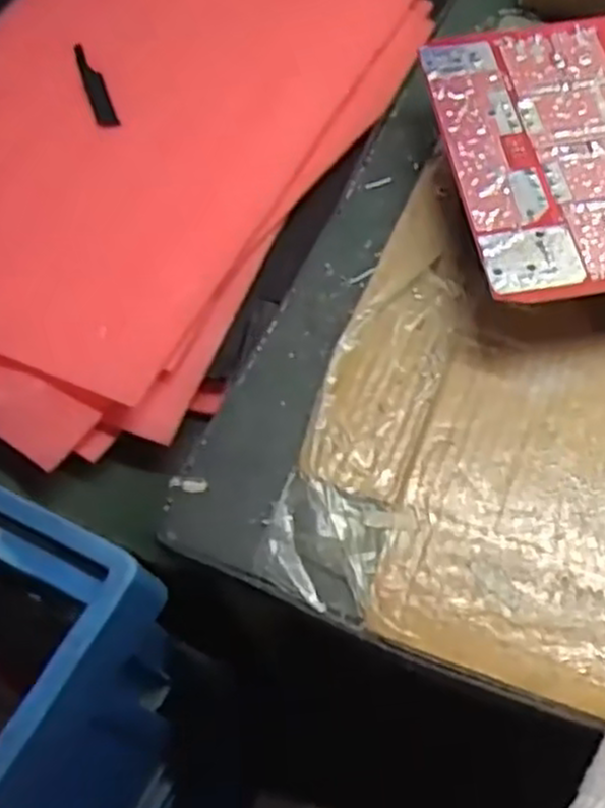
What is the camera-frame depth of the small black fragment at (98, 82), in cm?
56.1
